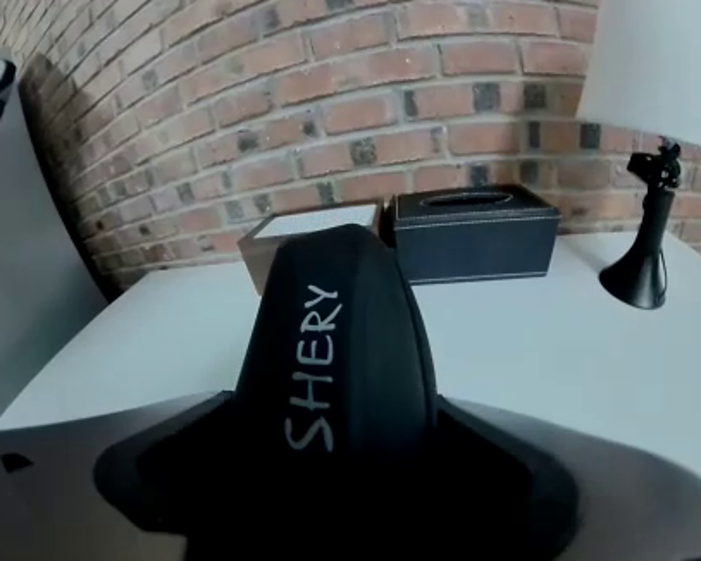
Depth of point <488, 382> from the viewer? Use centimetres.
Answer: Maybe 22.0 cm.
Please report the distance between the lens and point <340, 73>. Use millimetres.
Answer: Somewhere near 315 mm.
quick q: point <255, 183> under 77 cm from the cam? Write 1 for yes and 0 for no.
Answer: 1
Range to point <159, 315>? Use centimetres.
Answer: Looks like 41.0 cm.
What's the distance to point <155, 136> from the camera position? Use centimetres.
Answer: Around 39.2 cm.
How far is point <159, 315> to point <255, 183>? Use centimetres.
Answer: Around 30.6 cm.
